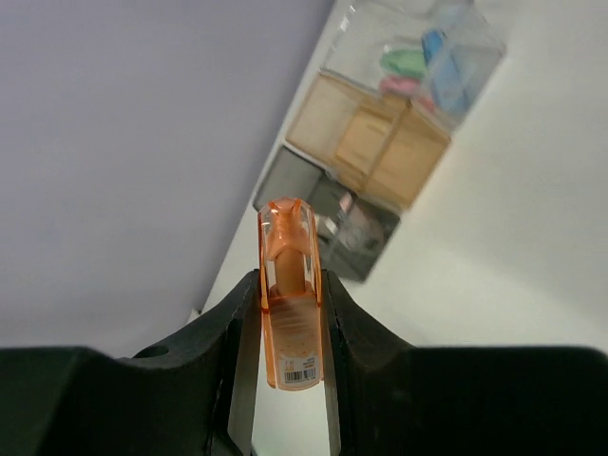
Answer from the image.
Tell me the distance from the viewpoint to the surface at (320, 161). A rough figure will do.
It's about 39 cm away.
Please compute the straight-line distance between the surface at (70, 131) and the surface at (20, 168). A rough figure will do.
Around 8 cm, point to point.
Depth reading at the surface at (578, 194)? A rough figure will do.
Looks like 23 cm.
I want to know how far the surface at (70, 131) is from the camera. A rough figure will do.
Approximately 48 cm.
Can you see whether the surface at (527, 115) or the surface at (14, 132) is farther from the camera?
It's the surface at (14, 132).
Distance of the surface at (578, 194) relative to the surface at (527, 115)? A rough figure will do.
Straight line: 7 cm.
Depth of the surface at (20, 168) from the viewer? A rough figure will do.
Looks like 47 cm.
